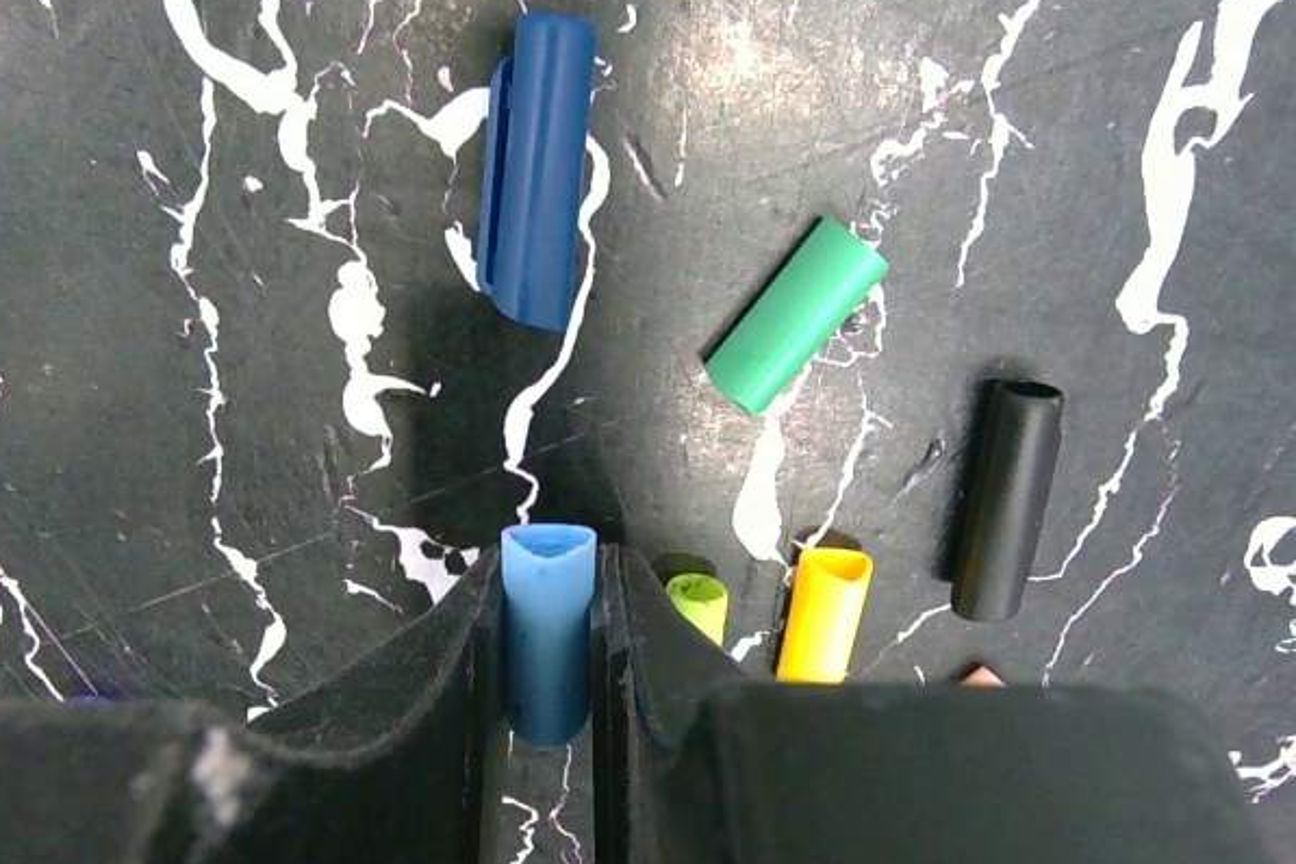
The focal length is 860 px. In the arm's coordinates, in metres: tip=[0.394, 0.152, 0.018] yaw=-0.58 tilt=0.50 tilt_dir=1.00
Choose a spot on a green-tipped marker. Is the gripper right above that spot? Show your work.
Green-tipped marker: pixel (834, 270)
Where the gripper would land: (556, 560)
Gap right in the picture ≈ 0.040 m
Gap up in the picture ≈ 0.052 m
Picture right, in the arm's axes = (cos(yaw), sin(yaw)) = (cos(-0.58), sin(-0.58)) = (0.836, -0.548)
Picture up, in the arm's axes = (-sin(yaw), cos(yaw)) = (0.548, 0.836)
Move = gap right × picture right + gap up × picture up = 0.040 × (0.836, -0.548) + 0.052 × (0.548, 0.836) = (0.062, 0.022) m
Goal = tip + move = (0.394, 0.152) + (0.062, 0.022) = (0.456, 0.174) m
Length of the move = √(0.062² + 0.022²) = 0.066 m
Lined up (within 0.02 m)? 0.066 ≥ 0.02, so no
